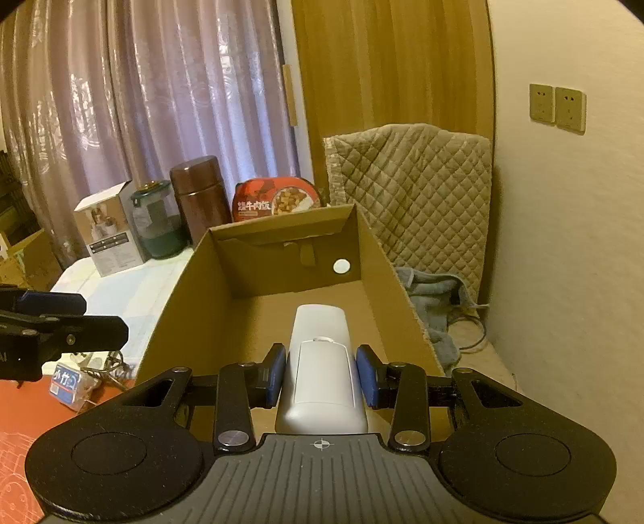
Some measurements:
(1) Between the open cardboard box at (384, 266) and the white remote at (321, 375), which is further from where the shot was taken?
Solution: The open cardboard box sits farther back.
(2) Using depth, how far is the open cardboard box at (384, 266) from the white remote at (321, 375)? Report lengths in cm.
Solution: approx 19.6 cm
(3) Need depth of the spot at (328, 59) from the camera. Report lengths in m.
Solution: That's 0.526 m.
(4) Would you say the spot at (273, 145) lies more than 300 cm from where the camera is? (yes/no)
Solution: no
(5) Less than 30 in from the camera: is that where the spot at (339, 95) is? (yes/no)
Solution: yes
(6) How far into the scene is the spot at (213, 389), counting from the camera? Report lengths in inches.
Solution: Maybe 3.4 in.
